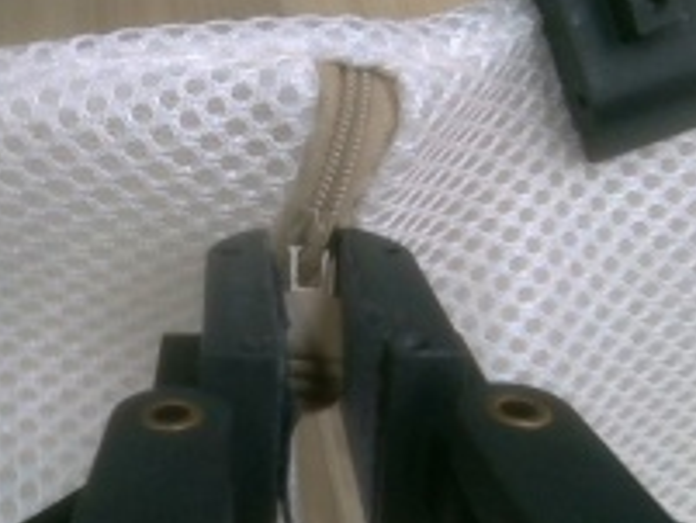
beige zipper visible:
yes
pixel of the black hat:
no black hat visible
